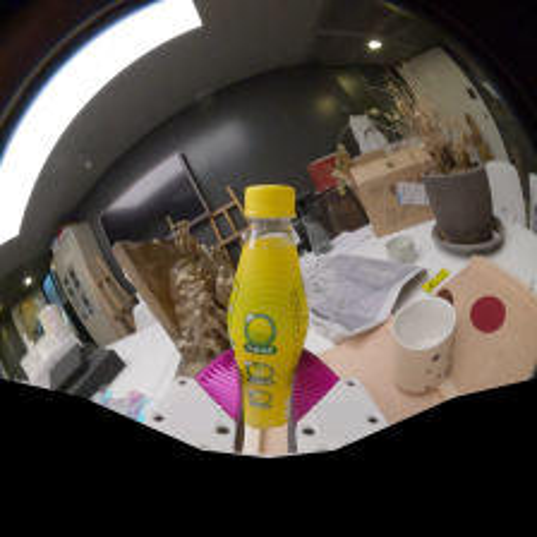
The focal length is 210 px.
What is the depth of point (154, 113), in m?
1.651
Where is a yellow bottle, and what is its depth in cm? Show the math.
Position in the image: (267, 312)
Opposite edges: (228, 306), (305, 306)
Span in pixels = 305 - 228 = 77 px
True span ≈ 4.1 cm
Distance from the camera = focal length * true span / span in pixels = 210 * 4.1 / 77 = 11.2 cm
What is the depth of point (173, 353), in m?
0.657
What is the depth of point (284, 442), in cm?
22.1
